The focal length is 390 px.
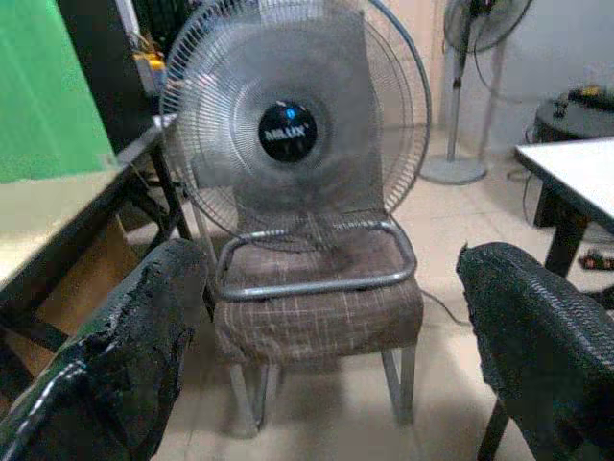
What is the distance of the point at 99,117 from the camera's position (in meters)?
0.526

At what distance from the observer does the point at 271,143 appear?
54.6cm

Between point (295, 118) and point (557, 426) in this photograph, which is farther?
point (295, 118)

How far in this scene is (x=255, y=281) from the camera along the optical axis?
710 mm

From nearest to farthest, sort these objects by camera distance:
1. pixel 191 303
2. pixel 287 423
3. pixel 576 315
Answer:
pixel 576 315, pixel 191 303, pixel 287 423

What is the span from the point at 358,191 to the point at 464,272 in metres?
0.541

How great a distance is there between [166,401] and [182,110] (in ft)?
1.896

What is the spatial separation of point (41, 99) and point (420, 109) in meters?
0.531

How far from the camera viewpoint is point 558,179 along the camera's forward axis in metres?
0.428

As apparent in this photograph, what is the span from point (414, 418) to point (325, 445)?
20.6 centimetres

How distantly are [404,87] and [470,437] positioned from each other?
2.343 feet

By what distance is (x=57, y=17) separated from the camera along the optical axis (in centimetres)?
47.8

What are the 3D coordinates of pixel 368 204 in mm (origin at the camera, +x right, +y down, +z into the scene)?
(103, -38, 657)

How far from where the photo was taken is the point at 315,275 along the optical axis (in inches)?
27.59

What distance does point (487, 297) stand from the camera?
85mm

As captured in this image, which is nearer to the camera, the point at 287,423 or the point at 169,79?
the point at 169,79

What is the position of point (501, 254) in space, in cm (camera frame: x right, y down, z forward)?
(4.0, 0.6, 8.1)

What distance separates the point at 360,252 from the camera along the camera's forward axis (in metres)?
0.734

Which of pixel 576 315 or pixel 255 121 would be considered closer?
pixel 576 315

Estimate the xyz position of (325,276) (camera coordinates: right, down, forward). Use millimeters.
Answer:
(32, 89, 698)

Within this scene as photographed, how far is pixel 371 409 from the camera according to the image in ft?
2.906

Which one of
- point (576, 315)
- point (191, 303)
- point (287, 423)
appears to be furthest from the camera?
point (287, 423)

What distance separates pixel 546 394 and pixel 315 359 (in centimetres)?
64.6
